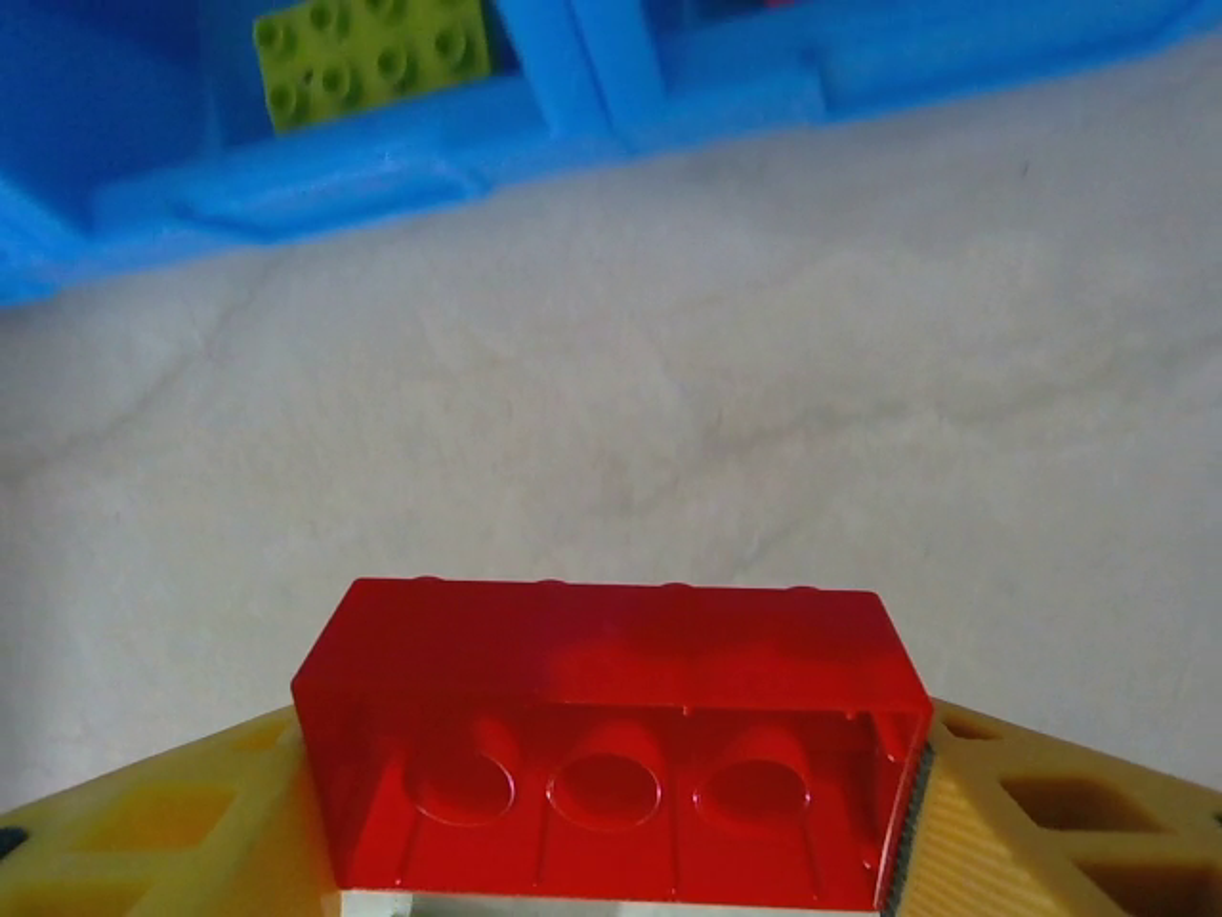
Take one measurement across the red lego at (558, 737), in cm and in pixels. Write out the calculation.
Physical span: about 6.6 cm
Opposite edges: (302, 727), (918, 753)
Span in the image = sqrt((918 - 302)^2 + (753 - 727)^2) = 617 px
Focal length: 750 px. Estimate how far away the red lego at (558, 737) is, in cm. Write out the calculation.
Distance = focal length * physical span / span in the image = 750 * 6.6 / 617 = 8.0 cm
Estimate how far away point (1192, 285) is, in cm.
17.9
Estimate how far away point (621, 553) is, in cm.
22.4
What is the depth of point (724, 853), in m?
0.08
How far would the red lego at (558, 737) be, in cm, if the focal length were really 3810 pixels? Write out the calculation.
Distance = focal length * physical span / span in the image = 3810 * 6.6 / 617 = 40.8 cm
